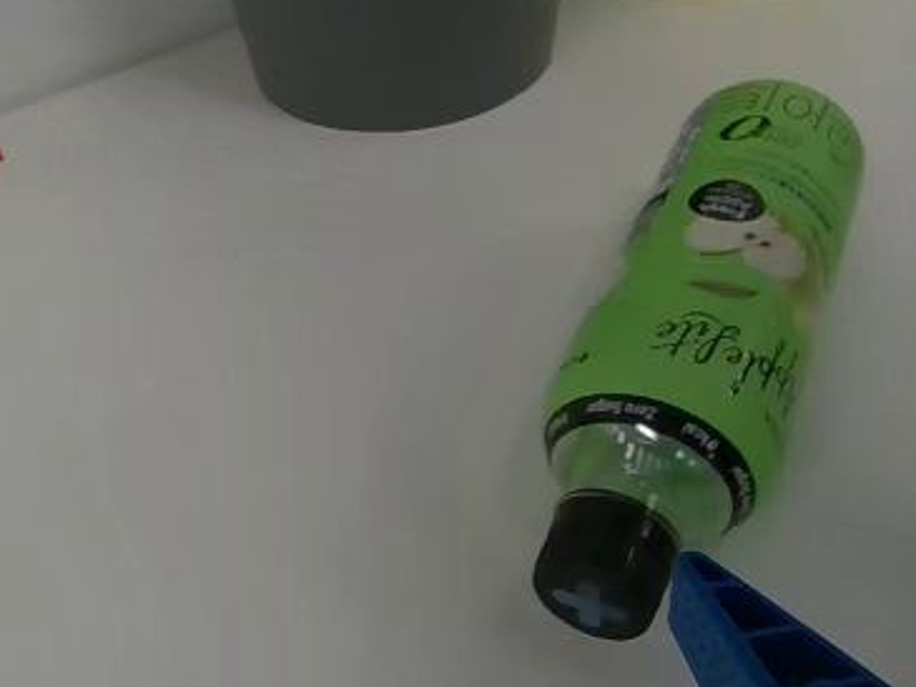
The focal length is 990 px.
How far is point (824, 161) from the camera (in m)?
0.311
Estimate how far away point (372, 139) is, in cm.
46.8
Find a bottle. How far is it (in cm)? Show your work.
Position in the image: (683, 392)
Edge pixels: (584, 328), (799, 389)
Apparent size = sqrt((799 - 584)**2 + (389 - 328)**2) = 223 px
Actual size ~ 5.7 cm
Distance from the camera = focal length * actual size / apparent size = 990 * 5.7 / 223 = 25.3 cm
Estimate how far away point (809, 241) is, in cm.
28.8
